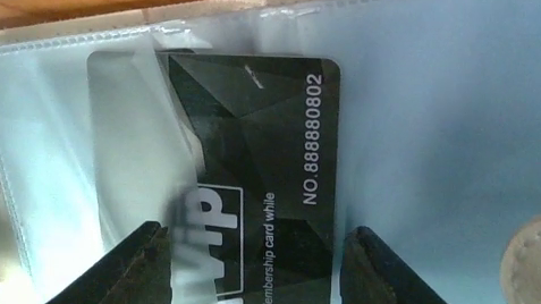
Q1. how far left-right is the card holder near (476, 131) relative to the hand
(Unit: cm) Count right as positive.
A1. +4.1

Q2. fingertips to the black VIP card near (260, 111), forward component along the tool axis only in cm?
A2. 0.7

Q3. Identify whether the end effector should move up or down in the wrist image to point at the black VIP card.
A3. up

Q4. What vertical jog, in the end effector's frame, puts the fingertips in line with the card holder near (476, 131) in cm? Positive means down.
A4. -2.8

